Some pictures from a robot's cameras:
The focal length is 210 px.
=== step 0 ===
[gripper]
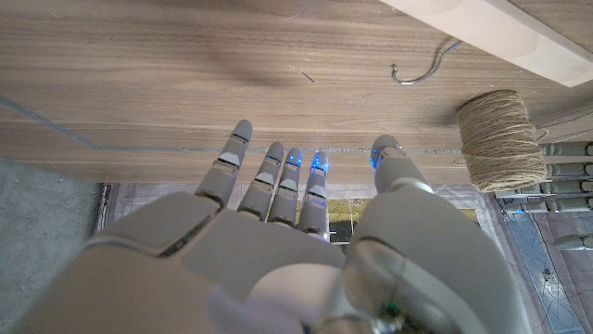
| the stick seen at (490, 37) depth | 16.4 cm. |
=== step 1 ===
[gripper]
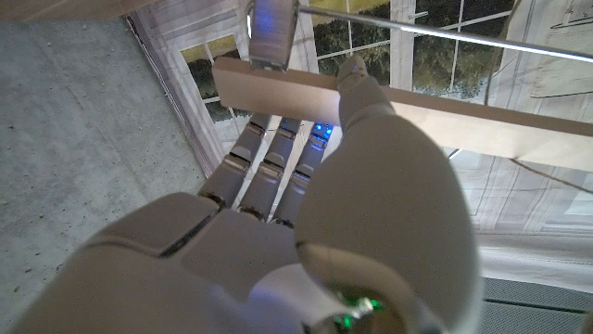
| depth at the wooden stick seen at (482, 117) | 12.4 cm. |
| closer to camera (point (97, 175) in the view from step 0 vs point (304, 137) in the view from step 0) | Point (304, 137) in the view from step 0. |
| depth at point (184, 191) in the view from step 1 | 75.0 cm. |
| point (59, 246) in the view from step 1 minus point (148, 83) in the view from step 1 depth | -18.9 cm. |
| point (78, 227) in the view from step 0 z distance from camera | 58.3 cm. |
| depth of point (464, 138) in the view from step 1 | 13.6 cm. |
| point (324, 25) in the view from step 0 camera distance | 17.5 cm. |
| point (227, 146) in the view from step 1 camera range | 67.9 cm. |
